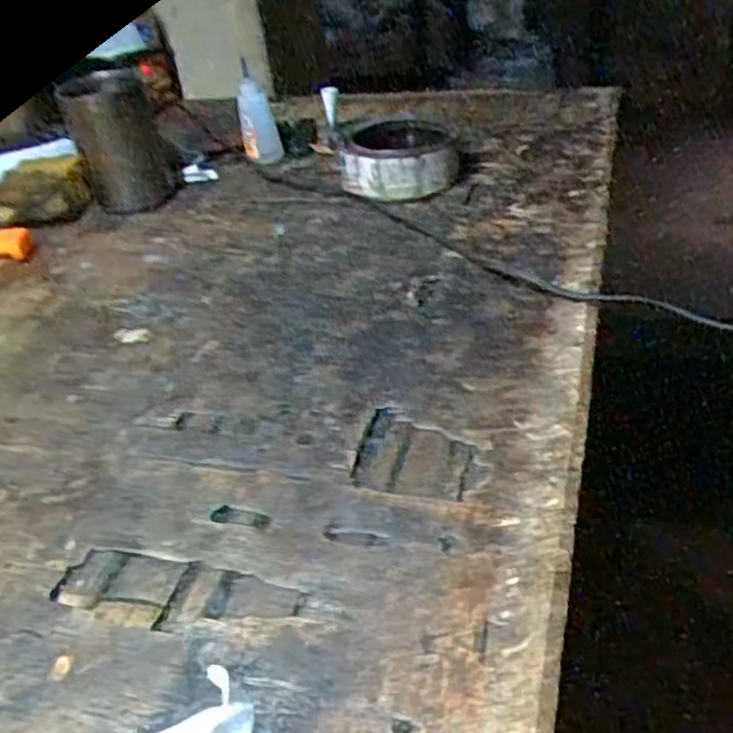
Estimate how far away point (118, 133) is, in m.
0.64
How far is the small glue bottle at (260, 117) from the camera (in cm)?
71.5
